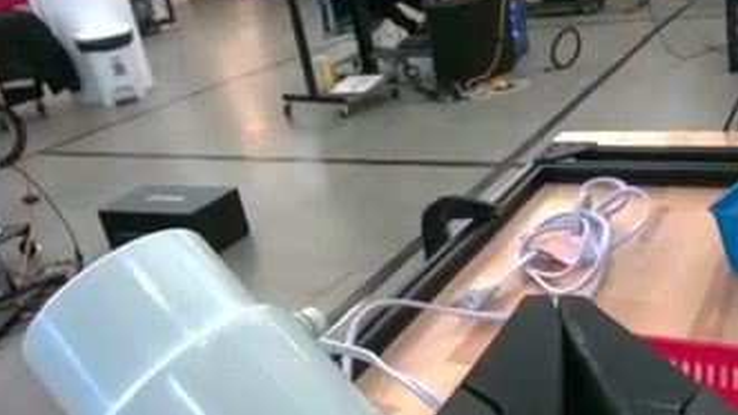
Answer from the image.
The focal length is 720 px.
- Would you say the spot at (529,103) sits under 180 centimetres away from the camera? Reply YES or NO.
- NO
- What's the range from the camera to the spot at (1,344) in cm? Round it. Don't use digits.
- two hundred sixty-two centimetres
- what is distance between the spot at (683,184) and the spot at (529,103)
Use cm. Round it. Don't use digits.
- three hundred thirty-four centimetres
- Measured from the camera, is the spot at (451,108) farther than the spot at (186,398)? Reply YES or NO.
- YES
